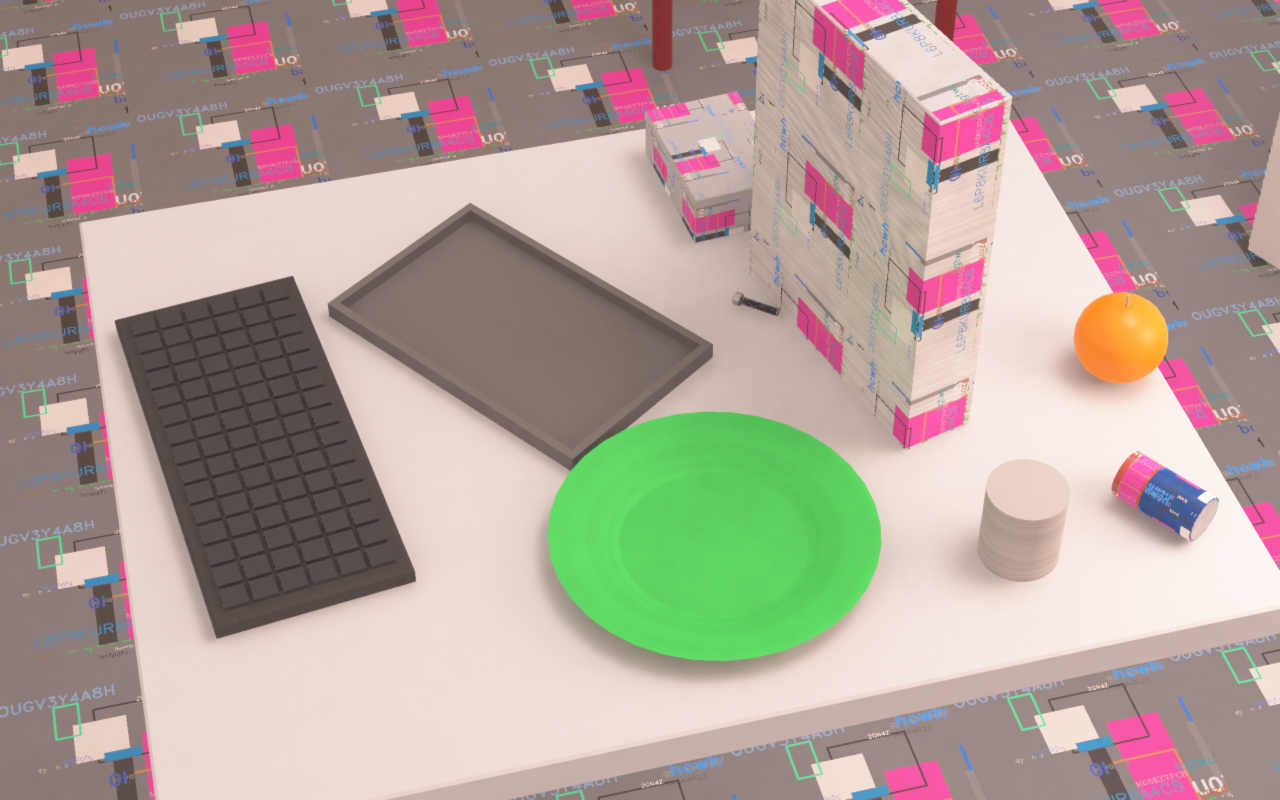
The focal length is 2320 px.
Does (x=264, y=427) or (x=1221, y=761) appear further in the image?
(x=1221, y=761)

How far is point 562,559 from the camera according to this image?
4.837 feet

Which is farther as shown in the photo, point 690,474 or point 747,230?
point 747,230

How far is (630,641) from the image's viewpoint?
4.677 feet

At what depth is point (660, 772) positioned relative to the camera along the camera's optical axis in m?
2.358

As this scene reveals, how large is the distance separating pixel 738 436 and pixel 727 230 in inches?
8.59

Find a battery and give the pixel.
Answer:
[1165, 496]

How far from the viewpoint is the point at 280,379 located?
158.9 cm

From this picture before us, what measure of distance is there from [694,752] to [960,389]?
31.6cm

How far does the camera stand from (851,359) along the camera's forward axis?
62.36 inches

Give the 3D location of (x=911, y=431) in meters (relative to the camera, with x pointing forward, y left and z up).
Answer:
(1.549, -0.181, -0.021)

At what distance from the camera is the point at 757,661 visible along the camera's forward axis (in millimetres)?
1434

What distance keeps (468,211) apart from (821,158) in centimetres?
31.9

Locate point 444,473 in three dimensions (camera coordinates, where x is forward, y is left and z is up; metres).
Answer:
(1.549, 0.130, -0.049)

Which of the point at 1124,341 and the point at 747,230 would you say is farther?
the point at 747,230

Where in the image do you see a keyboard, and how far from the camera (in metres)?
(261, 457), 1.537 metres

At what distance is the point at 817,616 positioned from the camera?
1.441 m

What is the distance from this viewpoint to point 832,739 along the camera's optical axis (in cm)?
238.6

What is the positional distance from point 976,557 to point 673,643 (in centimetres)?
21.2
